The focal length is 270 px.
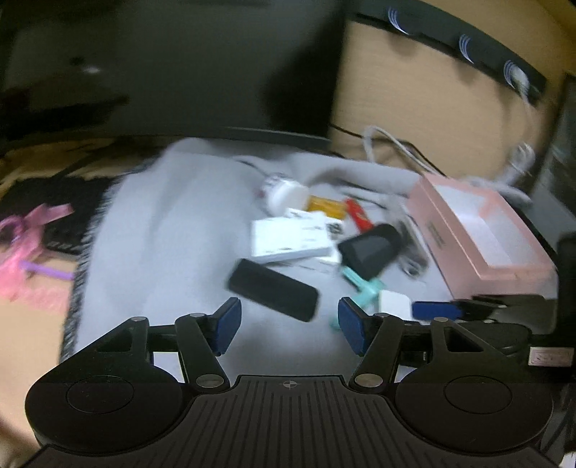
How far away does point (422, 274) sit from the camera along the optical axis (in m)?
0.303

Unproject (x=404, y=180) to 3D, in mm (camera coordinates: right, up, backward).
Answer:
(188, 96, -419)

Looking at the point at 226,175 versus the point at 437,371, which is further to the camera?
the point at 226,175

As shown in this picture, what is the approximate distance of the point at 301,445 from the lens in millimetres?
41

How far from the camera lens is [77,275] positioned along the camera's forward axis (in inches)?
7.66

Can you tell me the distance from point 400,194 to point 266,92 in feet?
0.889

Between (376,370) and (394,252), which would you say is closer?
(376,370)

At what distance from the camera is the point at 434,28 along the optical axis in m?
0.325

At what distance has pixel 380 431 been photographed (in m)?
0.043

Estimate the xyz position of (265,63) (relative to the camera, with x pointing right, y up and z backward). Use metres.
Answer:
(-0.031, 0.216, -0.287)

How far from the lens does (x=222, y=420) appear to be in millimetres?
47

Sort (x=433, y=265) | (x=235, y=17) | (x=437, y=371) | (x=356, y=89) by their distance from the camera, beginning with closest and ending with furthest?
1. (x=437, y=371)
2. (x=235, y=17)
3. (x=433, y=265)
4. (x=356, y=89)

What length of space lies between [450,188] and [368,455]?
1.455 feet

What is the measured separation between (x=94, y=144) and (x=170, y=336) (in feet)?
1.601

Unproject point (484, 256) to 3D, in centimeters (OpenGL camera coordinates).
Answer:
(30.5, -2.9, -34.9)

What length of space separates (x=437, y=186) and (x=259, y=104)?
0.293m

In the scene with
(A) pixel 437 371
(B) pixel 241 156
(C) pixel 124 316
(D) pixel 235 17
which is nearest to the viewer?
(A) pixel 437 371

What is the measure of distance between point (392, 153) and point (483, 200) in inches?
7.91

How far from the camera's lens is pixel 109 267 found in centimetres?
21.0

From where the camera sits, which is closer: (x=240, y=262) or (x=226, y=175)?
(x=240, y=262)

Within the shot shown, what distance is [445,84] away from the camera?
40.0 centimetres

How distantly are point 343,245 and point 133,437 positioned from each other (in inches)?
9.84

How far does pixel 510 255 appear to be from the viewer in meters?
0.353
